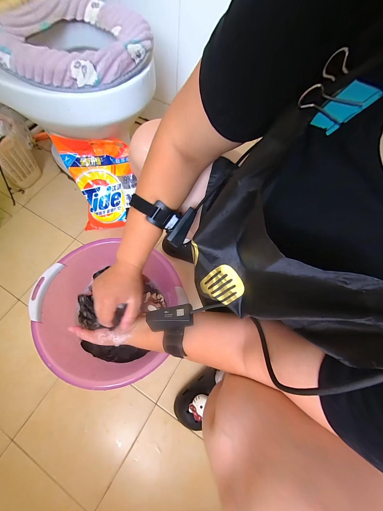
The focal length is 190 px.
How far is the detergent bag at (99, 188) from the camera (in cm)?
65.6
